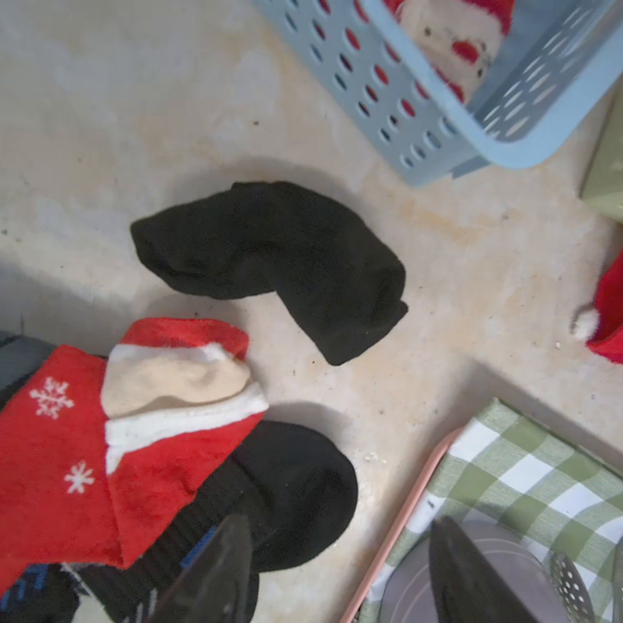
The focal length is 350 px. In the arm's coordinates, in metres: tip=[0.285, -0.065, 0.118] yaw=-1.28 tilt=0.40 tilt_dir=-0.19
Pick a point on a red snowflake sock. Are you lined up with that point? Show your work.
Red snowflake sock: at (36, 475)
Going straight down, the gripper lands at: (295, 403)
Gap right in the image: about -0.107 m
Gap up in the image: about -0.008 m
Image right, in the arm's axes = (cos(yaw), sin(yaw)) = (cos(-1.28), sin(-1.28)) = (0.287, -0.958)
Image up, in the arm's axes = (-sin(yaw), cos(yaw)) = (0.958, 0.287)
Move = gap right * image right + gap up * image up = -0.107 * (0.287, -0.958) + (-0.008) * (0.958, 0.287) = (-0.038, 0.100) m
New position = tip + move = (0.285, -0.065) + (-0.038, 0.100) = (0.247, 0.035) m
Length of the move = sqrt((-0.038)^2 + 0.100^2) = 0.107 m
Lined up (within 0.02 m)? 0.107 >= 0.02, so no
